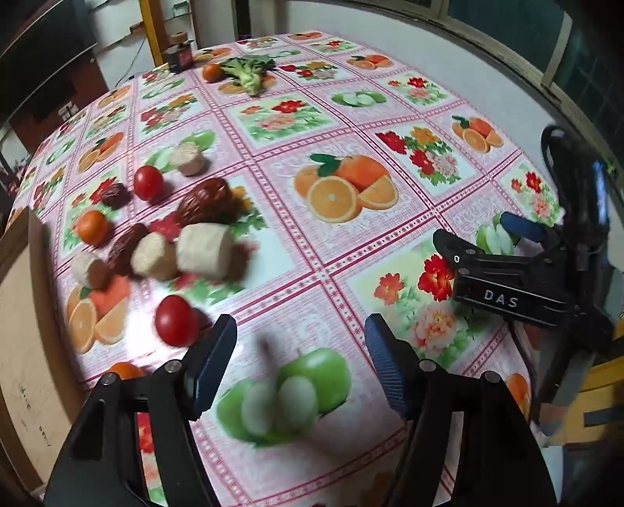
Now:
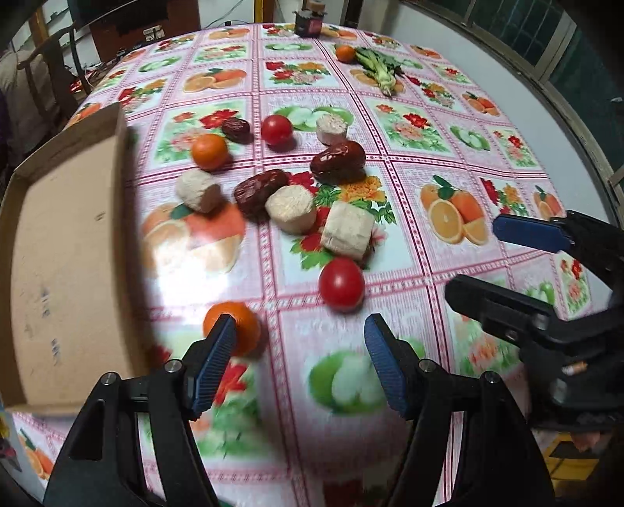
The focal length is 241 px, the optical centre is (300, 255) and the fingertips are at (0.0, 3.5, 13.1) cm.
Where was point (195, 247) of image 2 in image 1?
[99, 319]
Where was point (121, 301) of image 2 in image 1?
[58, 383]
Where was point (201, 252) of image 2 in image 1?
[104, 322]
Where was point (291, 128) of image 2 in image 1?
[158, 173]
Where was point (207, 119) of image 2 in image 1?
[95, 195]
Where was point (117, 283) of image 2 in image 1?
[51, 369]
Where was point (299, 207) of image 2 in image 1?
[153, 255]
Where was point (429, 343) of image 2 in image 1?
[344, 344]
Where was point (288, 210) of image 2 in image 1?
[146, 261]
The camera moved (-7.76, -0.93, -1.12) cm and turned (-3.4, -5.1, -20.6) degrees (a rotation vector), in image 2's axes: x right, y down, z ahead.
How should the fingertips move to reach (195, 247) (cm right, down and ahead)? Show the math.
In image 1: (99, 319)
Lens distortion: too large to triangulate
Estimated depth ~ 16.7 cm
Right of the camera ~ -7.8 cm
Down from the camera ~ -0.6 cm
Offset = (right, down, depth) - fingertips = (-7.8, -0.6, 16.7) - (0.0, 3.5, 13.1) = (-7.8, -4.1, 3.6) cm
Between the fingers? no
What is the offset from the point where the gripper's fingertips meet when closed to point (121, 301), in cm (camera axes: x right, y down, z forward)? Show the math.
In image 1: (58, 383)
Lens distortion: too large to triangulate
Estimated depth ~ 12.0 cm
Right of the camera ~ -11.4 cm
Down from the camera ~ 2.9 cm
Offset = (right, down, depth) - fingertips = (-11.4, 2.9, 12.0) - (0.0, 3.5, 13.1) = (-11.4, -0.6, -1.1) cm
Between the fingers? no
